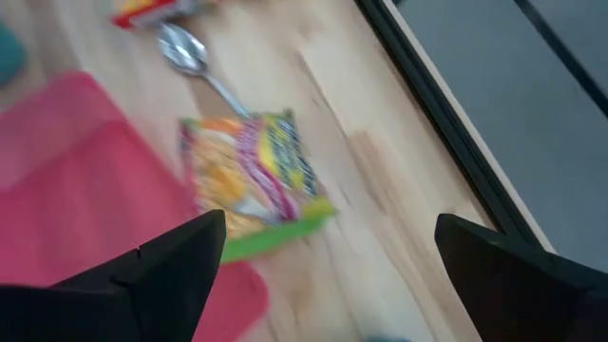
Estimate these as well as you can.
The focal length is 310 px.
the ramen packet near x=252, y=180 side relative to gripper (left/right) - Left.
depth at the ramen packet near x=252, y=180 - 0.242 m.
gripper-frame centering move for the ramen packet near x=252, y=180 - Left 0.052 m and down 0.034 m.
